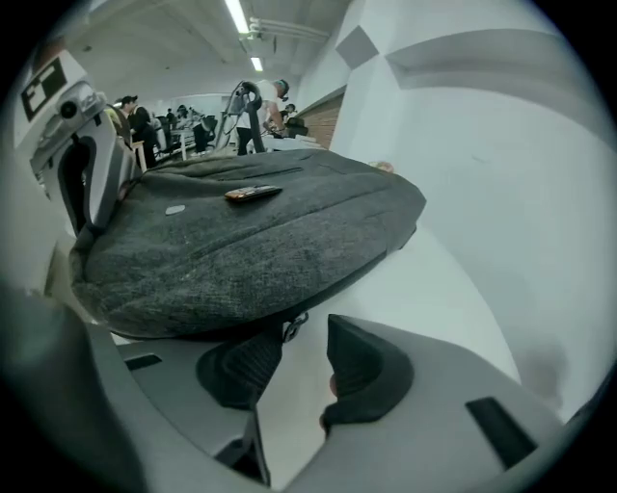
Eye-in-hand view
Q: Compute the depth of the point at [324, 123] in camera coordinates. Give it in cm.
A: About 168.4 centimetres
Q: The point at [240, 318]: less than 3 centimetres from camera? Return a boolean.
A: False
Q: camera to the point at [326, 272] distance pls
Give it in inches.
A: About 4.0 inches
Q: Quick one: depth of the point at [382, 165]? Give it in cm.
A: About 41.3 centimetres
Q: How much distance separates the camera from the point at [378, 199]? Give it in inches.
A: About 6.0 inches
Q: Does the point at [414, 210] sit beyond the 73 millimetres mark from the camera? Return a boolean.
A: True
